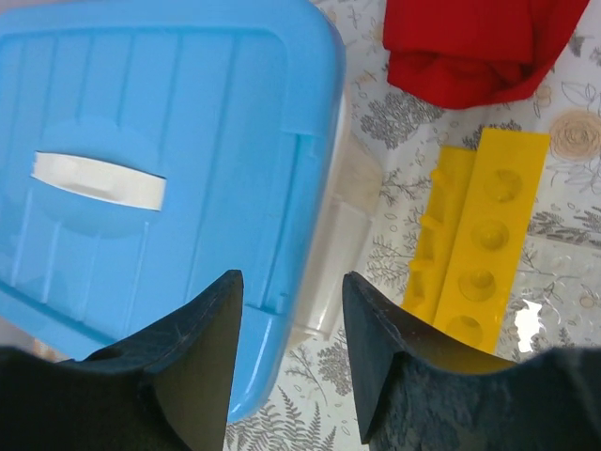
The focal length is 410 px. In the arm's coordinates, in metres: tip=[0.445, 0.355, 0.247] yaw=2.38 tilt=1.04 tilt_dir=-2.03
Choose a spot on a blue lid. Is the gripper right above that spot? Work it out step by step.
Blue lid: at (180, 91)
Spot straight below the gripper: (415, 271)
Gap right in the image ≈ -0.096 m
Gap up in the image ≈ 0.109 m
Image right, in the arm's axes = (cos(yaw), sin(yaw)) = (cos(2.38), sin(2.38)) = (-0.724, 0.690)
Image up, in the arm's axes = (-sin(yaw), cos(yaw)) = (-0.690, -0.724)
Move = gap right * image right + gap up * image up = -0.096 * (-0.724, 0.690) + 0.109 * (-0.690, -0.724) = (-0.006, -0.145) m
Target = tip + move = (0.445, 0.355) + (-0.006, -0.145) = (0.439, 0.210) m
Distance to move = sqrt((-0.006)^2 + (-0.145)^2) = 0.145 m
Lined up (within 0.02 m)? 0.145 >= 0.02, so no
